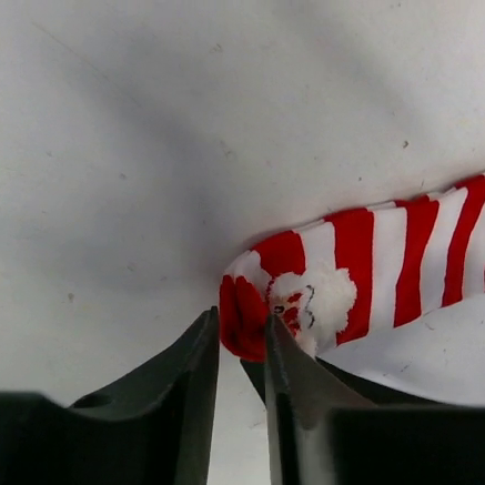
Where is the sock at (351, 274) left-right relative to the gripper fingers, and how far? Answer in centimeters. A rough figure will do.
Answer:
right by 5
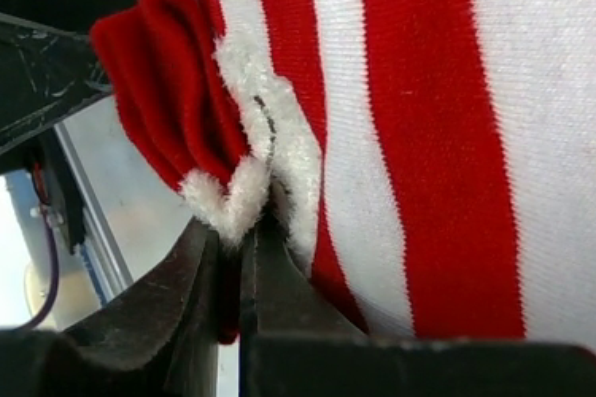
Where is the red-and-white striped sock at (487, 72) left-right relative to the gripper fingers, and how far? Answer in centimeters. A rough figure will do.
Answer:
right by 3
